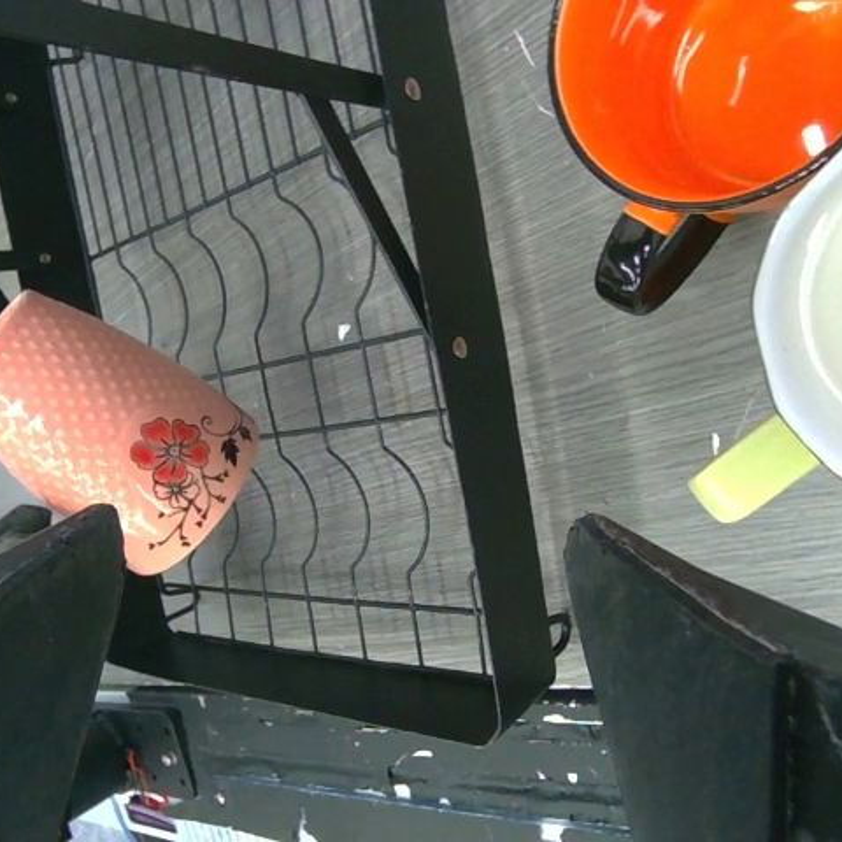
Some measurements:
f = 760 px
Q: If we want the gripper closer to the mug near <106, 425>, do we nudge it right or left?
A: left
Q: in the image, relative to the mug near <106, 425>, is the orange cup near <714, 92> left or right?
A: right
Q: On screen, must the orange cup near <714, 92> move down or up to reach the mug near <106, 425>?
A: down
